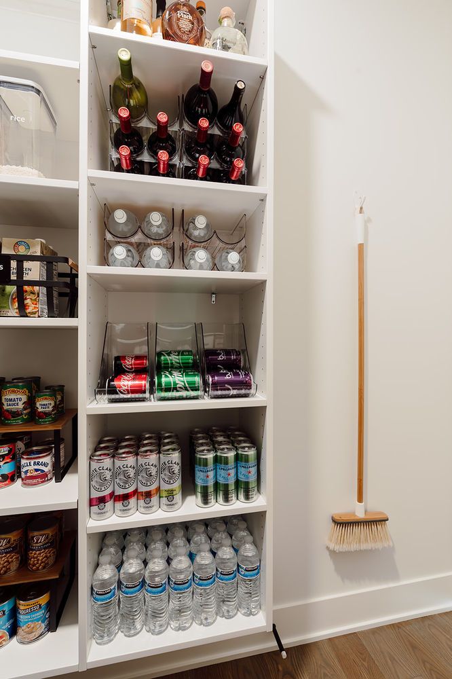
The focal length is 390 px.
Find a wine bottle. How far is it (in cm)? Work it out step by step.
Pixel: (128, 89)
Edge pixels: (121, 48), (135, 121)
Apparent span = √((135 − 121)² + (121 − 48)²) = 74 px
Actual span ≈ 17.7 cm
Depth = focal length × actual span / apparent span = 390 × 17.7 / 74 = 93.3 cm
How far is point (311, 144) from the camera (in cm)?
120.3
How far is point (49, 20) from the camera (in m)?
1.04
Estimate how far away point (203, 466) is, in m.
0.91
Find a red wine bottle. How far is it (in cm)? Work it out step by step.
Pixel: (201, 98)
Edge pixels: (195, 128), (208, 61)
Apparent span = √((208 − 195)² + (128 − 61)²) = 68 px
Actual span ≈ 16.4 cm
Depth = focal length × actual span / apparent span = 390 × 16.4 / 68 = 94.1 cm
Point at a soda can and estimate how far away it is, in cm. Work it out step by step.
Pixel: (101, 485)
Edge pixels: (100, 519), (101, 451)
Apparent span = √((101 − 100)² + (519 − 451)²) = 68 px
Actual span ≈ 14.6 cm
Depth = focal length × actual span / apparent span = 390 × 14.6 / 68 = 83.7 cm
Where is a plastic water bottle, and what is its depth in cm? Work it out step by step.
Pixel: (105, 601)
Edge pixels: (104, 643), (106, 554)
Apparent span = √((106 − 104)² + (643 − 554)²) = 89 px
Actual span ≈ 19.4 cm
Depth = focal length × actual span / apparent span = 390 × 19.4 / 89 = 85.0 cm
